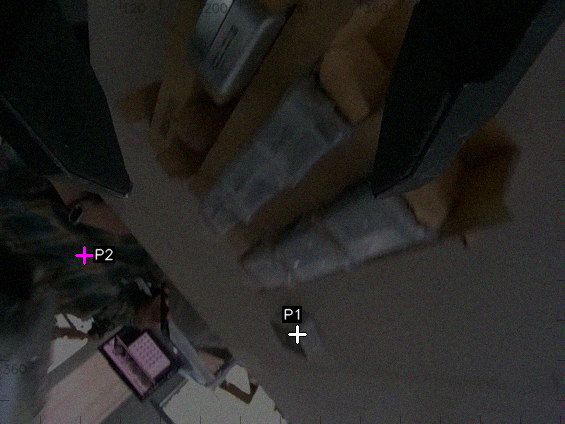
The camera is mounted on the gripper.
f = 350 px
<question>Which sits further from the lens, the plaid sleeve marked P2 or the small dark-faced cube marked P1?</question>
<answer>plaid sleeve</answer>
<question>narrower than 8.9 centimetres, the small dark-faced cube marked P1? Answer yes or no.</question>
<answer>yes</answer>
